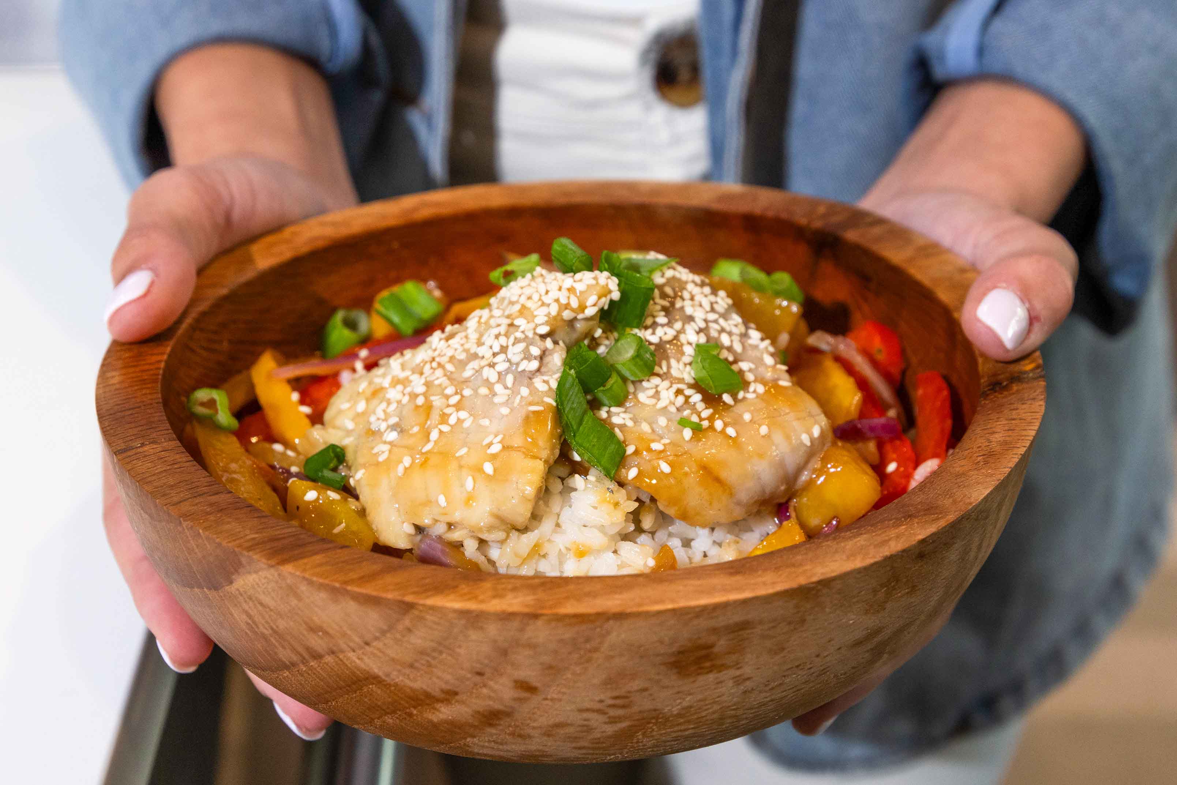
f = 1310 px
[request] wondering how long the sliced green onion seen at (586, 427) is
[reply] 3.1 centimeters
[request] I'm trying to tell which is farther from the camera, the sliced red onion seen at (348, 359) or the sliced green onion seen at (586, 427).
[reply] the sliced red onion
